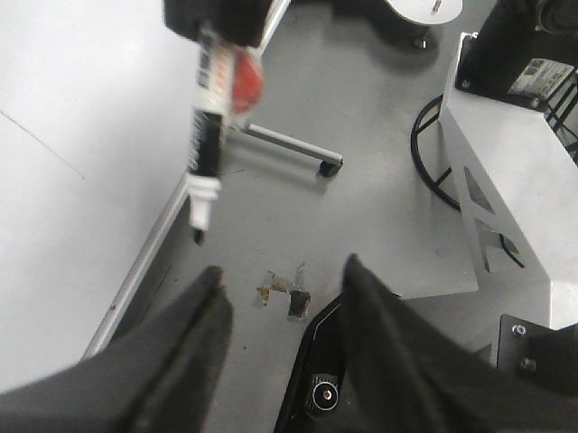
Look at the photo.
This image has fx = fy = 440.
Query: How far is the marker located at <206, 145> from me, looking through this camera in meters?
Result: 0.199 m
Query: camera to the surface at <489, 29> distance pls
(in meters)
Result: 0.423 m
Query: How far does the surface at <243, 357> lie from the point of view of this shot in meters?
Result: 1.024 m
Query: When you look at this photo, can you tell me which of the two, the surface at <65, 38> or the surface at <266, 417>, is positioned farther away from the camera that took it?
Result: The surface at <266, 417>
